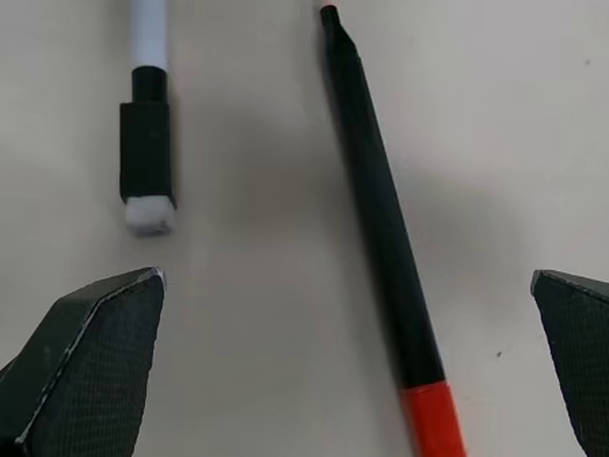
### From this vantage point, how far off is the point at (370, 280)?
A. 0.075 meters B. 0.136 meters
B. 0.136 meters

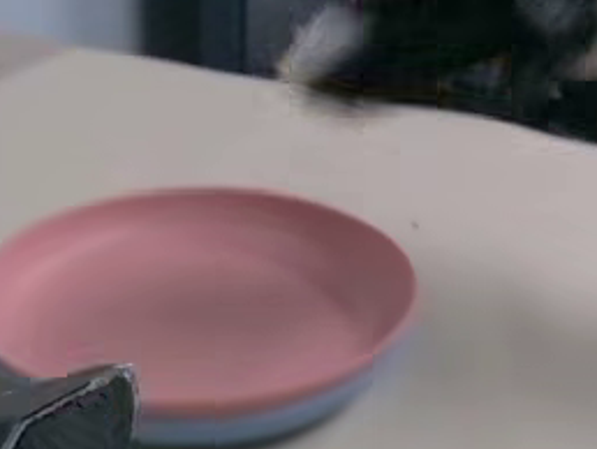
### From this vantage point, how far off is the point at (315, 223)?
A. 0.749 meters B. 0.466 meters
B. 0.466 meters

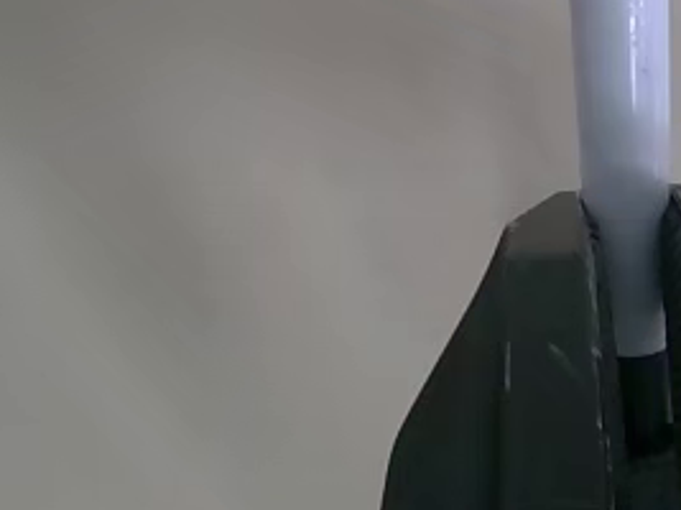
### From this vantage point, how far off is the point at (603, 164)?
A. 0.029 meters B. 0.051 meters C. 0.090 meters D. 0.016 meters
C. 0.090 meters

